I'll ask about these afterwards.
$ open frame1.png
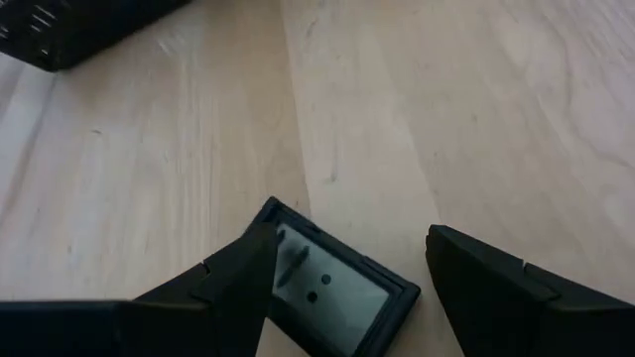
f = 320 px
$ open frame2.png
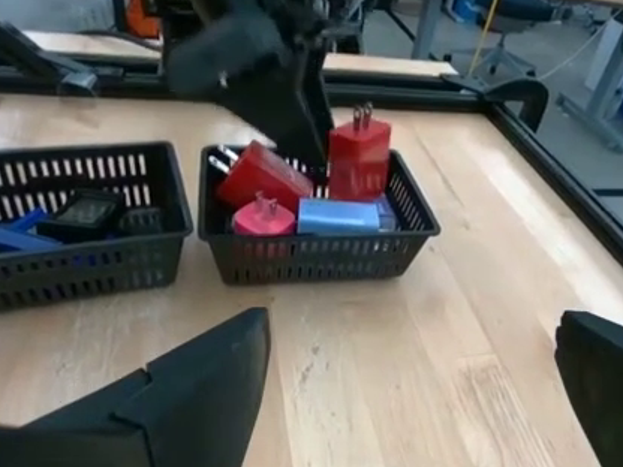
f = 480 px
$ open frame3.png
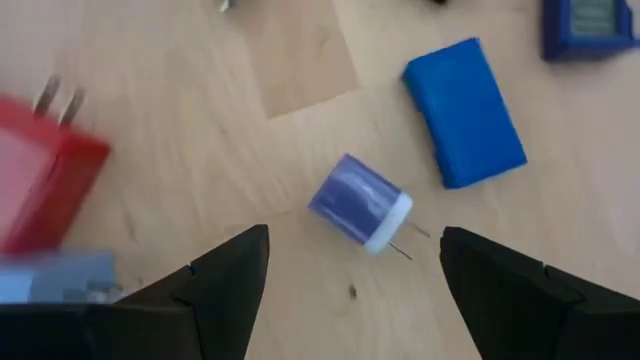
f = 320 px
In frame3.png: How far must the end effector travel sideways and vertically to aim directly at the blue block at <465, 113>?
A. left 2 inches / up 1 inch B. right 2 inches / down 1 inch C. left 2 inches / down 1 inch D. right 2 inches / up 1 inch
D.
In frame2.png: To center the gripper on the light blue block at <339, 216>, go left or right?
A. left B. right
A.
